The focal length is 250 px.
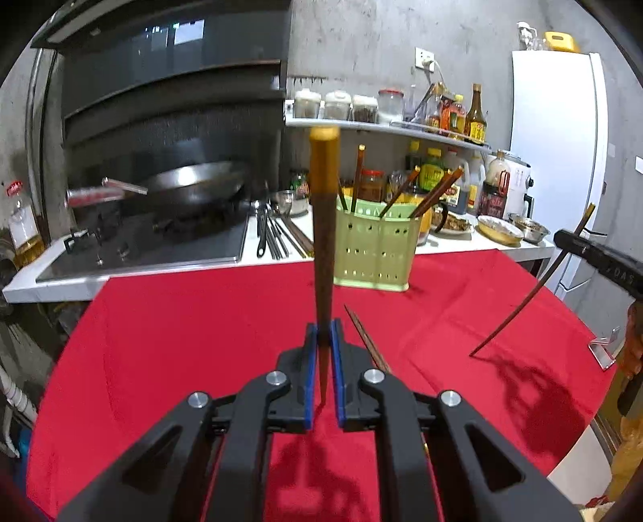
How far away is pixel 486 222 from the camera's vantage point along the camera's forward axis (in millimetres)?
678

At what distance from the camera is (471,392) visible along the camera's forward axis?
23.3cm

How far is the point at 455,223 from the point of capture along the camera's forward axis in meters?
0.666

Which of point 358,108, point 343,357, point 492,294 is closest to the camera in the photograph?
point 343,357

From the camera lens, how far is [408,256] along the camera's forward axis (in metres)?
0.380

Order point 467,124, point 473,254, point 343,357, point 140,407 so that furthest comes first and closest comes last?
point 467,124
point 473,254
point 140,407
point 343,357

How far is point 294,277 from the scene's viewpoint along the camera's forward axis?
0.434 metres

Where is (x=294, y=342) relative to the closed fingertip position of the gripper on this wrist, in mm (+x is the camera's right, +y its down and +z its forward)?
(-33, 57, 176)

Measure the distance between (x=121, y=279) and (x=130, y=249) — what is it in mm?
146

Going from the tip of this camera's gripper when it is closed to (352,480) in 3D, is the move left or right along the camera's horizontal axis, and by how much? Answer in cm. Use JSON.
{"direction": "right", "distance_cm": 2.8}

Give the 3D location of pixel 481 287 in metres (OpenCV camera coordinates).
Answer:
(0.323, 0.034, 0.424)

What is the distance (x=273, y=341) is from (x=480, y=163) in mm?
1022

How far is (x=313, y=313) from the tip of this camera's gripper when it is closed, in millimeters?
229

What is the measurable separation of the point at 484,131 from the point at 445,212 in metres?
0.564

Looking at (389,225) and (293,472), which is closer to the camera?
(293,472)

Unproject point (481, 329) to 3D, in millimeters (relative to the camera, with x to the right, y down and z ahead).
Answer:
(253, 93, 324)

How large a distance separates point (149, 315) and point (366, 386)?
0.382 m

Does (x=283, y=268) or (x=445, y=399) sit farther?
(x=283, y=268)

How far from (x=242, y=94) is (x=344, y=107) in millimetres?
319

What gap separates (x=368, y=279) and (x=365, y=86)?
0.713 m

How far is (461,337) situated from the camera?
1.029ft

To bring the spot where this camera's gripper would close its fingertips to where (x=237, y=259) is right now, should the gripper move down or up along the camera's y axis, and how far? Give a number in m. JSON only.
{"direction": "up", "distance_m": 0.058}

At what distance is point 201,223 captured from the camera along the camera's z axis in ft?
1.938

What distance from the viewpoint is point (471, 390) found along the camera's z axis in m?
0.235

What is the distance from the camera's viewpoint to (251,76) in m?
0.571

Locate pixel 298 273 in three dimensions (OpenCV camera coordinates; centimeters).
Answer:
(-4.0, 0.5, 44.6)
